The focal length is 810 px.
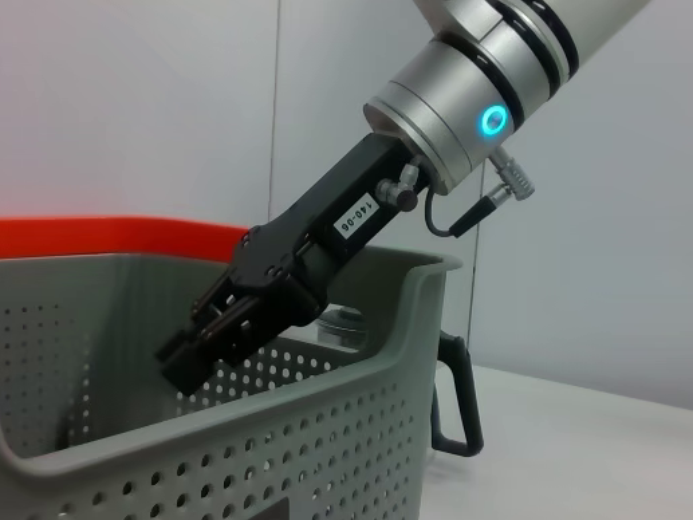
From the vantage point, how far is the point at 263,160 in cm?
67.5

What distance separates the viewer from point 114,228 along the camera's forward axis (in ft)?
1.727

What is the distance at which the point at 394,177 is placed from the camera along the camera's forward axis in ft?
1.294

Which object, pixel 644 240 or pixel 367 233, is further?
pixel 644 240

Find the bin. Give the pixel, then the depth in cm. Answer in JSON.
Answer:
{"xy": [196, 481], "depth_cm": 25.9}

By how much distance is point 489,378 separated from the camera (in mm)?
937

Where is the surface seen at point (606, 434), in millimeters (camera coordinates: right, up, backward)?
(241, -163, -760)

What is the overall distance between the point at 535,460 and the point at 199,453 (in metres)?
0.482

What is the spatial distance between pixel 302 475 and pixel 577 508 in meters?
0.351

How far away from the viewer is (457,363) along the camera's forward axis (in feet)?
2.008

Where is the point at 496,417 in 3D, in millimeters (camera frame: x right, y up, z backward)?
(146, -153, -793)

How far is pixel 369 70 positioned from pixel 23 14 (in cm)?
37.5

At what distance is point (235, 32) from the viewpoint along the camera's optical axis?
63.0 cm

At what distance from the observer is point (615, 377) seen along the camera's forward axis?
943 mm

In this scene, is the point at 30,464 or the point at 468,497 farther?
the point at 468,497

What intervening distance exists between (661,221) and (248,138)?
500 millimetres

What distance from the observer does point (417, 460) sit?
397mm
